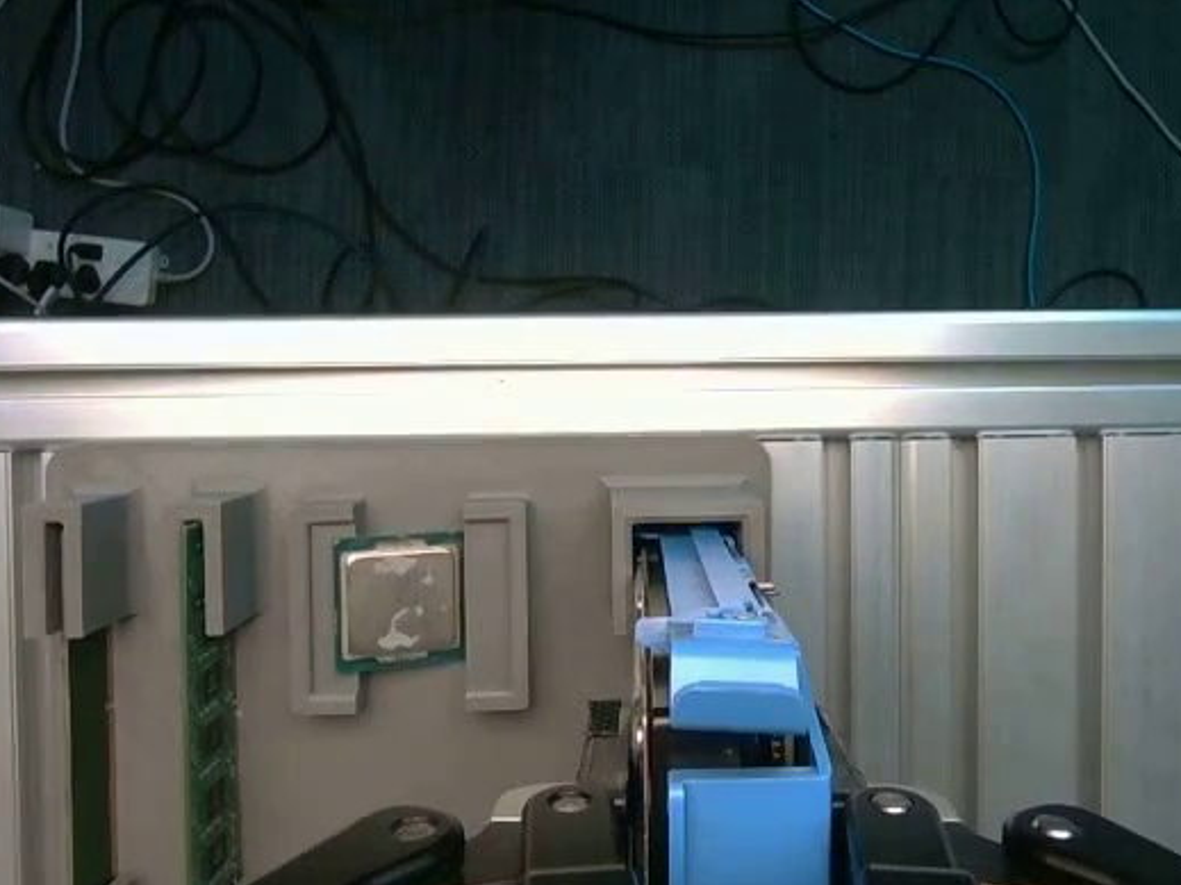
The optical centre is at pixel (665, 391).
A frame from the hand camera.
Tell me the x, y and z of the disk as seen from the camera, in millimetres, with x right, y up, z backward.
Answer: (9, -41, -115)
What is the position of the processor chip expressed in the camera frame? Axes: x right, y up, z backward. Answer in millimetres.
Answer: (-74, -57, -251)
